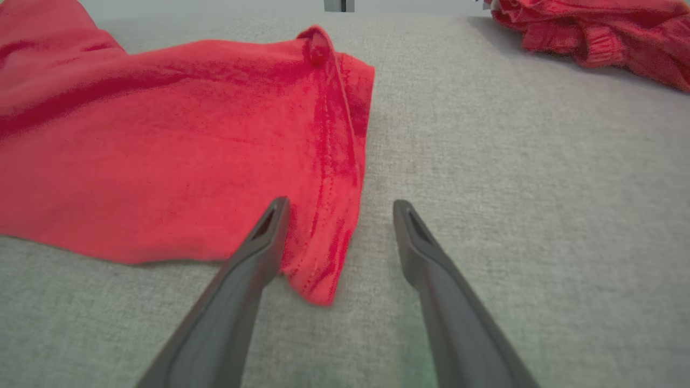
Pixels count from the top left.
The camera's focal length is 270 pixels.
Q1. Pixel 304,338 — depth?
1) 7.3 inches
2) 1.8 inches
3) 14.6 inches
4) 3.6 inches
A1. 4

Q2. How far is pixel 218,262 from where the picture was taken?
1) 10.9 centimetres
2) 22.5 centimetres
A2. 1

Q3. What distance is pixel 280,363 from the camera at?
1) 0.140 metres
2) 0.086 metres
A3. 2

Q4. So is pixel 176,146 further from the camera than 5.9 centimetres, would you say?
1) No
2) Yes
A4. 2

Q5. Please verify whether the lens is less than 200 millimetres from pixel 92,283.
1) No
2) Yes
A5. 2

